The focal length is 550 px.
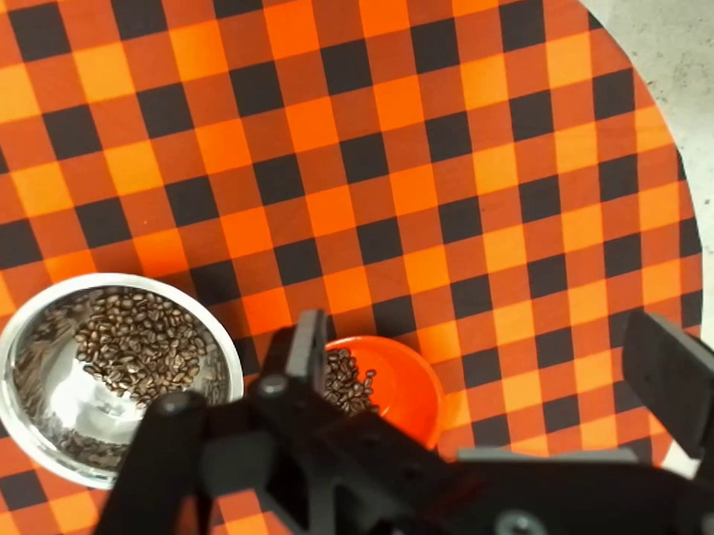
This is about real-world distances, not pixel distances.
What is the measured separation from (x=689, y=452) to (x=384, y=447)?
8.5cm

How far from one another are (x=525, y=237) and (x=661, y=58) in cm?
98.8

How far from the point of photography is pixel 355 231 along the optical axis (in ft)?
1.712

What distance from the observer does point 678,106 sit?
50.13 inches

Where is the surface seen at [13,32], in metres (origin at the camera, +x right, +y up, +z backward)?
(-0.281, 0.193, -0.454)

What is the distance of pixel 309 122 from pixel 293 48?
0.205 ft

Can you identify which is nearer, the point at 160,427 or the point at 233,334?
the point at 160,427

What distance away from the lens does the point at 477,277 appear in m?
0.544

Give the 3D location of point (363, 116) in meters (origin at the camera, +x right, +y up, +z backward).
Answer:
(0.006, 0.137, -0.495)

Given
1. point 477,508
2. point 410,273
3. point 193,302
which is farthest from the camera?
point 410,273

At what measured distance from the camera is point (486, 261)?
54.1 centimetres

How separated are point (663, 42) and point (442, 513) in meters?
1.450

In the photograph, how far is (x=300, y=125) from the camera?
0.492m

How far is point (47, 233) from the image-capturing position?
0.499m

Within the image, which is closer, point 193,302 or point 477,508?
point 477,508

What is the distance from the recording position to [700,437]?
12.5 cm

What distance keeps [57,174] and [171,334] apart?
0.173 m

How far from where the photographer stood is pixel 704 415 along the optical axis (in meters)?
0.123

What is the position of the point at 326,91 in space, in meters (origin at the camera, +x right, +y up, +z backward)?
(-0.027, 0.156, -0.486)

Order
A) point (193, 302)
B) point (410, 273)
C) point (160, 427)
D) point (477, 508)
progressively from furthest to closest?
point (410, 273) > point (193, 302) > point (160, 427) > point (477, 508)

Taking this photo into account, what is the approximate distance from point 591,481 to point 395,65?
45.0 centimetres

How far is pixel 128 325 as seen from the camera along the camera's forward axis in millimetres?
512
